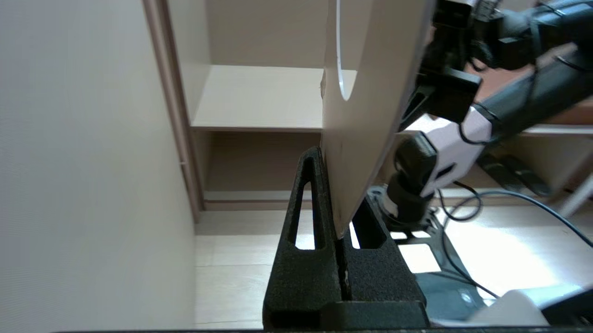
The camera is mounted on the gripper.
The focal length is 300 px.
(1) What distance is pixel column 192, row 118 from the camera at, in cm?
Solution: 92.9 cm.
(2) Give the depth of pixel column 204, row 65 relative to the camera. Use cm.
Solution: 111.1 cm.
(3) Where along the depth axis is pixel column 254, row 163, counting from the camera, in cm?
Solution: 135.4 cm.
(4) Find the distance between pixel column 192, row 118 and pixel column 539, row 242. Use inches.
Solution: 55.5 in.
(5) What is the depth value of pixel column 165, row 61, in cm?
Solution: 75.2 cm.
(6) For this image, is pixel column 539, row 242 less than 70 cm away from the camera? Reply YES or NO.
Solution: NO.
